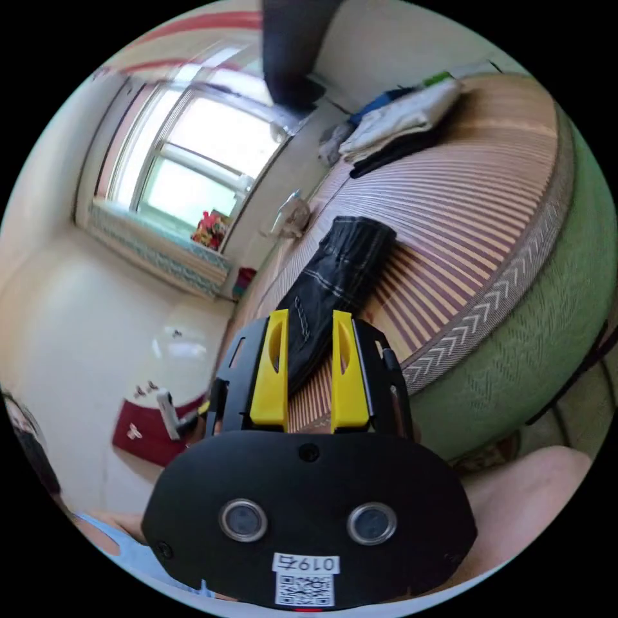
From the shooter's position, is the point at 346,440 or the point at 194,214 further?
the point at 194,214

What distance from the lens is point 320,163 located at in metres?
1.86

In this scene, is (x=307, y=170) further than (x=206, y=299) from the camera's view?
No

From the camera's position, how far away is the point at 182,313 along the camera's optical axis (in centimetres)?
229.9

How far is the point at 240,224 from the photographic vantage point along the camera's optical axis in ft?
7.60

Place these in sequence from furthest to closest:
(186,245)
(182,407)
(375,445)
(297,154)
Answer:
(186,245) > (297,154) > (182,407) > (375,445)

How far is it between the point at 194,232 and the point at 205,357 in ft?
6.53

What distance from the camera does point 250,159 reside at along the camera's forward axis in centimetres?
192.2

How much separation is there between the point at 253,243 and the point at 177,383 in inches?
83.38

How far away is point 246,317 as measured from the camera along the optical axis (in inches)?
65.90

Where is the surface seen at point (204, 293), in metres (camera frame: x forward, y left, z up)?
(2.696, 1.788, 0.356)

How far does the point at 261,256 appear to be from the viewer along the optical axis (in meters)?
2.63

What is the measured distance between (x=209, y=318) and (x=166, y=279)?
3.433 ft

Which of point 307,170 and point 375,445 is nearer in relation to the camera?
point 375,445

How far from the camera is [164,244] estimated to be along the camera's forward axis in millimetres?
2101

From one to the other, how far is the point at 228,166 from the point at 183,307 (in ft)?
7.29

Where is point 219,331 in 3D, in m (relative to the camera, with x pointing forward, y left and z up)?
(2.428, 1.347, -0.230)

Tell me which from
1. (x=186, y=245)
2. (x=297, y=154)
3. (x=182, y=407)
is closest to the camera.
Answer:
(x=182, y=407)

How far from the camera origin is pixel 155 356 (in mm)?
1619

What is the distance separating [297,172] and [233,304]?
7.570 feet

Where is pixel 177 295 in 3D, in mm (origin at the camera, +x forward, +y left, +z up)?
(2473, 2183, 318)

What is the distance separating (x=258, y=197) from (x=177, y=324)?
2.06 metres

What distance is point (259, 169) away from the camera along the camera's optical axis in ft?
6.58
